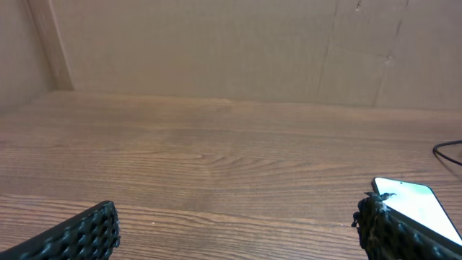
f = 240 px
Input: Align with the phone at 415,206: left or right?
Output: Right
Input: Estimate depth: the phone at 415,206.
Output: 30.5 cm
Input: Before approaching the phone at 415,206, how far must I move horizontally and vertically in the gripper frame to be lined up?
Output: Right: 24.2 cm; down: 15.1 cm
